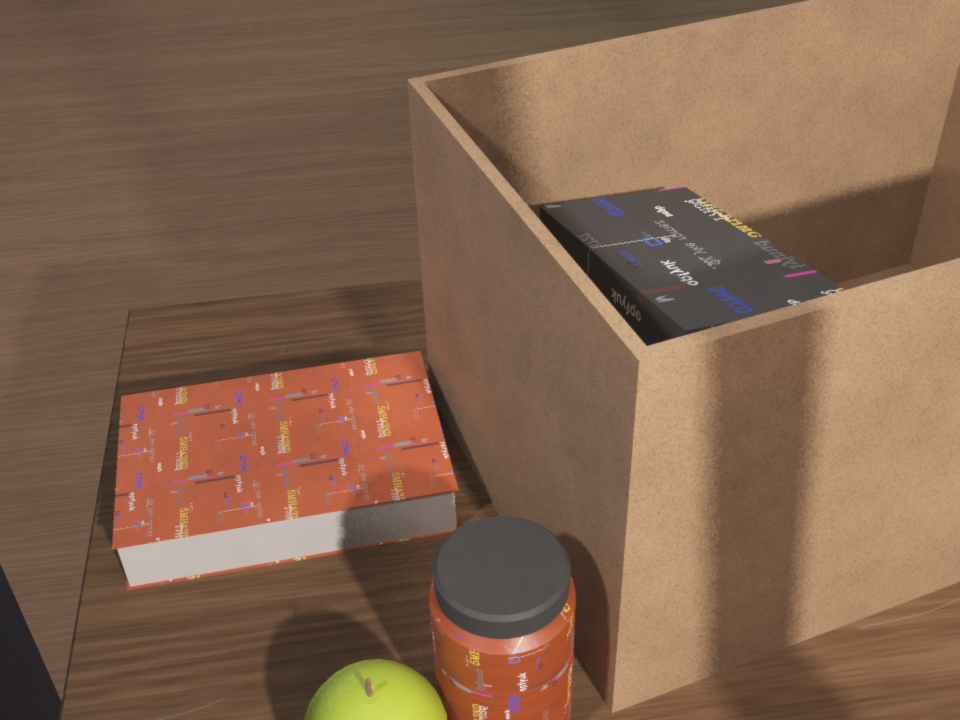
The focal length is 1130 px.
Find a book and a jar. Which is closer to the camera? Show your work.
Book: pixel (279, 469), depth ≈ 63.7 cm
Jar: pixel (503, 622), depth ≈ 46.1 cm
Comparison: 46.1 < 63.7
Answer: jar
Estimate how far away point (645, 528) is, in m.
0.47
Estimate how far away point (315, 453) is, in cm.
64.6
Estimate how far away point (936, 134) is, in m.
0.77
